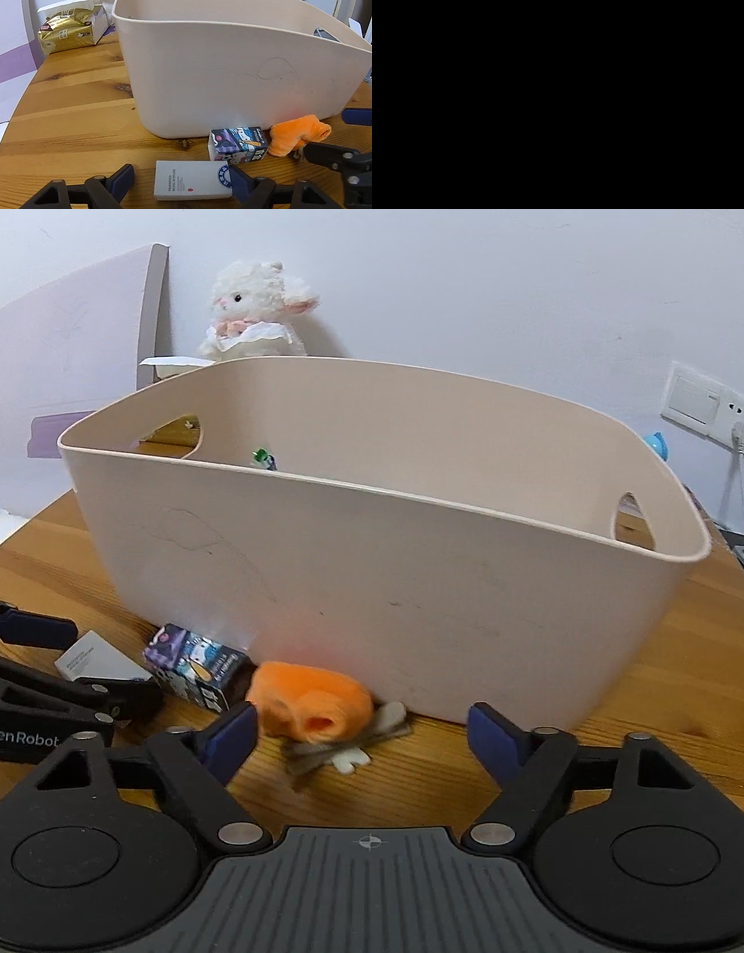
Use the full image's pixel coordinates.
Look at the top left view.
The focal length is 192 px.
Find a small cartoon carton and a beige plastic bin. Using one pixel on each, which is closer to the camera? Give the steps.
Small cartoon carton: at (236, 146), depth ≈ 15.2 cm
Beige plastic bin: at (232, 70), depth ≈ 11.3 cm
Compare the depths: 11.3 < 15.2
Closer: beige plastic bin
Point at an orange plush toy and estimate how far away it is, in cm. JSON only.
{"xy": [295, 137], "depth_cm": 14.9}
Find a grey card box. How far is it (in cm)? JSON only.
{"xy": [190, 181], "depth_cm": 13.6}
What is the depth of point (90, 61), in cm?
28.7
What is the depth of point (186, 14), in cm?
25.4
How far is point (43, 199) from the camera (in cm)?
7.1
